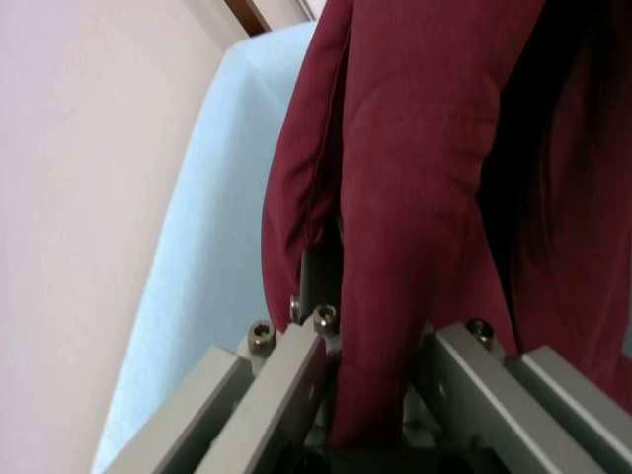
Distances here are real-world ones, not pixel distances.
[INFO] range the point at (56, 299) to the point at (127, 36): 349 millimetres
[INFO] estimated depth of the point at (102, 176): 498 millimetres
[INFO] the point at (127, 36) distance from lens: 552 millimetres
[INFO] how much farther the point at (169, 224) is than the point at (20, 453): 127 millimetres
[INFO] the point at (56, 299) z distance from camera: 434 millimetres
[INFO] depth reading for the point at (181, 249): 492 millimetres
